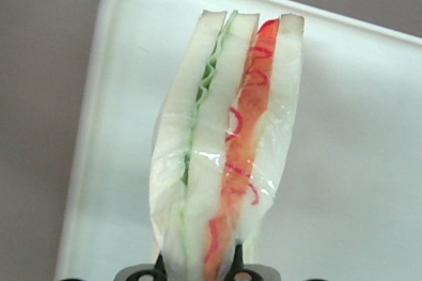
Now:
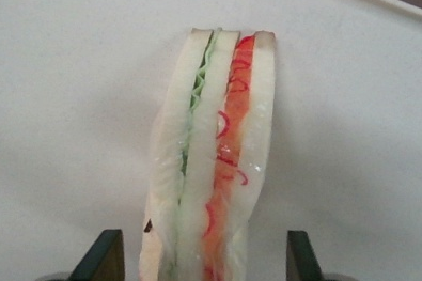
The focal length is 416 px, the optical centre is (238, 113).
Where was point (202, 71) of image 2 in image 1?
moved
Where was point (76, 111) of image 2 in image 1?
hidden
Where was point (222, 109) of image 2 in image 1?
moved
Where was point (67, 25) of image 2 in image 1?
hidden
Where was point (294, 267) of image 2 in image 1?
on the gripper
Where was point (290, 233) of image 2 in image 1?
on the gripper
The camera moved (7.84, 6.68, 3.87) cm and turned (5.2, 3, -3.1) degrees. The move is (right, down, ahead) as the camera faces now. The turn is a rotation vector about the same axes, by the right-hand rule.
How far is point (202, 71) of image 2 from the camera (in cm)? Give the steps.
In image 1: it moved, so can't triangulate
Depth ≈ 20.1 cm
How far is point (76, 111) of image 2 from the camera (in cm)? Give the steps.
In image 1: hidden, so can't triangulate
Depth ≈ 23.5 cm
